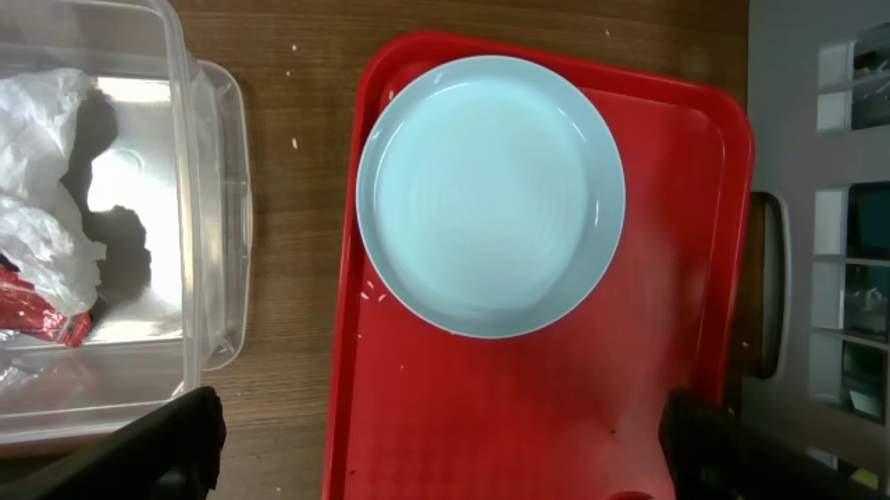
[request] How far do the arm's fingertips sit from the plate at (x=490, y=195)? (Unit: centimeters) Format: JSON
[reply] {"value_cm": 23.5}
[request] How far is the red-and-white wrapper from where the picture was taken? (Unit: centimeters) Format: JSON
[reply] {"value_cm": 24.9}
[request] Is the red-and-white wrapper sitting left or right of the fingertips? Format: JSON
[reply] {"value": "left"}
